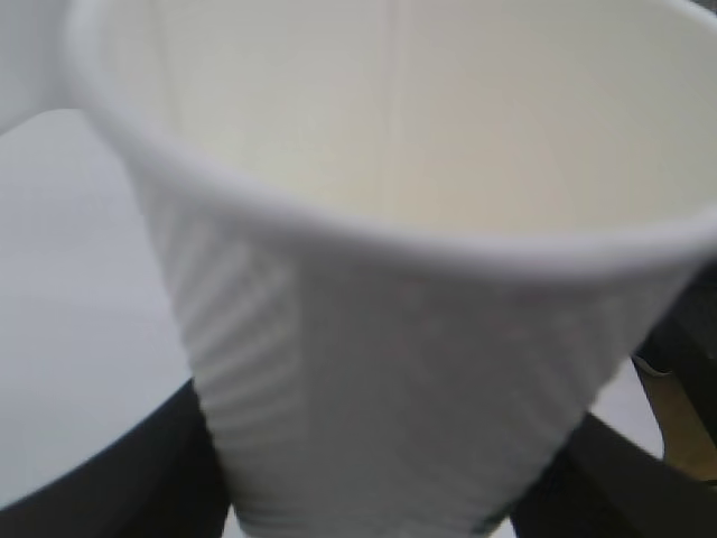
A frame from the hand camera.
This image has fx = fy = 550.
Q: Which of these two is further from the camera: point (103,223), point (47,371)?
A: point (103,223)
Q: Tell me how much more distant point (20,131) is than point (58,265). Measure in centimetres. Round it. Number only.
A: 18
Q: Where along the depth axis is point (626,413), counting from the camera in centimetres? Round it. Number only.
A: 32
